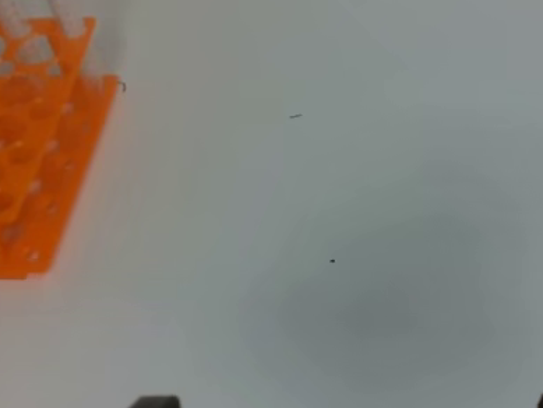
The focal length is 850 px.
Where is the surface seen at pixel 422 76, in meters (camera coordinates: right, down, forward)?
(0.100, -0.085, 0.563)

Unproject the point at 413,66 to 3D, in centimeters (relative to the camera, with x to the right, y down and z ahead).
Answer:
(9.6, -9.2, 57.1)

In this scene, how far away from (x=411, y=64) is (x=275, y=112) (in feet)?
0.32

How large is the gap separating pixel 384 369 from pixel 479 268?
0.08m

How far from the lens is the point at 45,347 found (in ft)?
1.49

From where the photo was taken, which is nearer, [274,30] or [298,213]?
[298,213]

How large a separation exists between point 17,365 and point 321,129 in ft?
0.75

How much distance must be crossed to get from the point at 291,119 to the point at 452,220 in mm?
133

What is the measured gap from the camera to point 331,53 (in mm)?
590

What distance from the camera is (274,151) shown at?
0.53 metres

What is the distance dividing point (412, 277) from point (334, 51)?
20.3cm

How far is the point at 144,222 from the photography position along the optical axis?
506 mm

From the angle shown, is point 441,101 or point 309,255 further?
point 441,101

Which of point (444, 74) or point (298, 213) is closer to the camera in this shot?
point (298, 213)

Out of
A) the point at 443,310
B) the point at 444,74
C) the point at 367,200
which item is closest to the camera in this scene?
the point at 443,310

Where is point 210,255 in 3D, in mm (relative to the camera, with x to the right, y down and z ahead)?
(-35, 29, 483)

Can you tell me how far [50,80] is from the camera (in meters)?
0.52

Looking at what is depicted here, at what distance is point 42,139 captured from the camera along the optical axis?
483 millimetres

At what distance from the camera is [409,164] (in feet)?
1.68

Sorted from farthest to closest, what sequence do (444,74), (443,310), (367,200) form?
(444,74) → (367,200) → (443,310)

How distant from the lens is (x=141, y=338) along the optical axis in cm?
45.1

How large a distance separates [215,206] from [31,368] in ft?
0.45

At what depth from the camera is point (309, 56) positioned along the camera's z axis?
59.0cm
